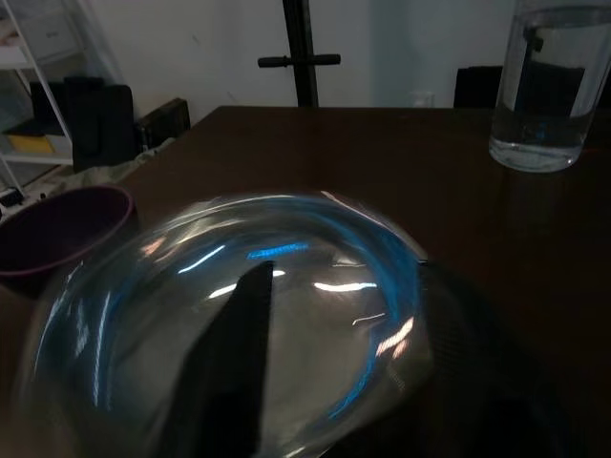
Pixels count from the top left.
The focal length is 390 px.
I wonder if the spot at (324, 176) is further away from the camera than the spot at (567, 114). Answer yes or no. Yes
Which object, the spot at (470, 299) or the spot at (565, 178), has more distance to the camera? It's the spot at (565, 178).
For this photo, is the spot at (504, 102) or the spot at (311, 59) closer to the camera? Pretty sure it's the spot at (504, 102).
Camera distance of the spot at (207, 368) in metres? 0.071 meters from the camera.
